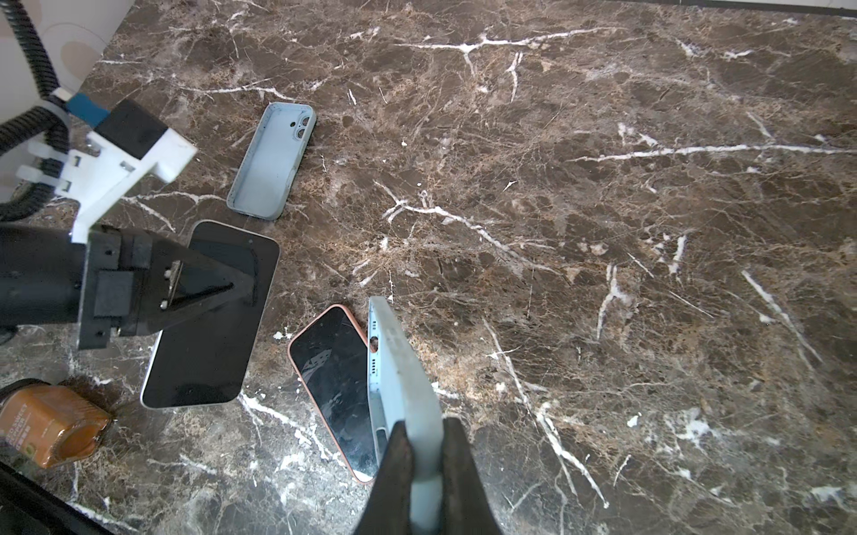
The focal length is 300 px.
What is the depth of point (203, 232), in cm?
31.4
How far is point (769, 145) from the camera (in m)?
0.302
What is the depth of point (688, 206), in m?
0.299
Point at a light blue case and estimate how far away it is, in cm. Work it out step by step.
Position in the image: (257, 195)
Endpoints: (250, 215), (296, 103)
Size in pixels = sqrt((296 - 250)^2 + (215 - 103)^2) = 121 px
Actual size: about 15.4 cm
Distance from the camera = focal length * actual size / size in pixels = 300 * 15.4 / 121 = 38.2 cm
